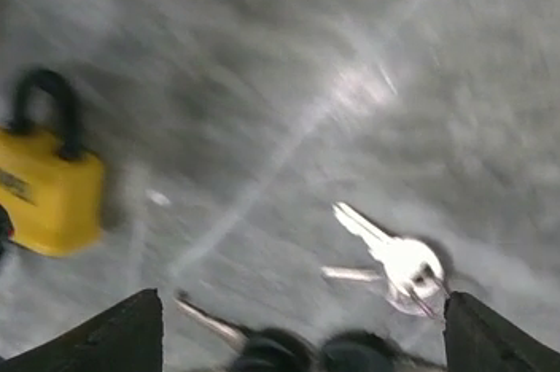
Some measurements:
Is the strip of image to the left of the yellow padlock near [38, 174] narrower than the strip to its right? Answer: Yes
Drag the yellow padlock near [38, 174] horizontally toward the nearest side edge of the frame. Which of its sides is at the back, left or right? Answer: Right
